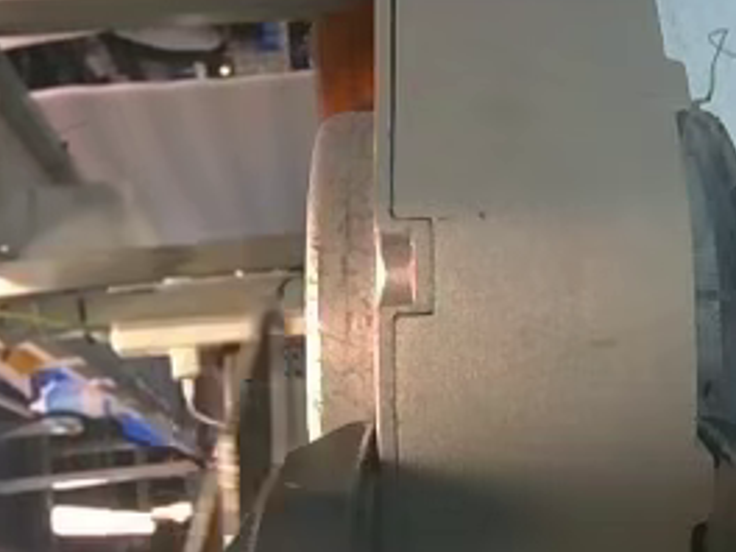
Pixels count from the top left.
Which is farther out, the point at <85, 246> or the point at <734, 224>?

the point at <85, 246>

please estimate depth for the point at <662, 230>
No need to be exact.

about 0.09 m

which is nearer, the point at <327, 257> or the point at <344, 492>

the point at <344, 492>

Say the depth of the point at <494, 249>. No need to be exact.

about 0.09 m

Estimate the distance from the camera to the point at <427, 536>. No need to be exact.

about 0.09 m

How far is the point at <344, 492> away from the point at <734, 224>? No need to be exact.

about 0.05 m

How far is the point at <662, 230> to the point at <427, 536>? No need to be exact.

about 0.03 m

I'd like to know the distance between the point at <85, 246> and the point at <327, 257>. No need to be exact.

about 0.92 m

